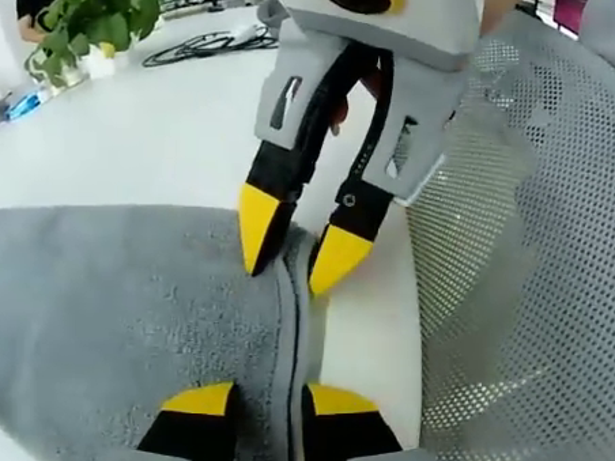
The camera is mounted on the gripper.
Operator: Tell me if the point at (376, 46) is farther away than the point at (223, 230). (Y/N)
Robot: N
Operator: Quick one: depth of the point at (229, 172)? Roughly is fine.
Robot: 0.22 meters
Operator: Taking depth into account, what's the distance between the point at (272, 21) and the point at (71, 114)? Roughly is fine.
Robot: 0.44 meters
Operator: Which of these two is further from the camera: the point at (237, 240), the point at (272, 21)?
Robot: The point at (272, 21)
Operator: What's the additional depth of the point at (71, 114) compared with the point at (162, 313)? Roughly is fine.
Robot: 0.24 meters
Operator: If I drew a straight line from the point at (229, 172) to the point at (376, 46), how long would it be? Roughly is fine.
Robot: 0.15 meters
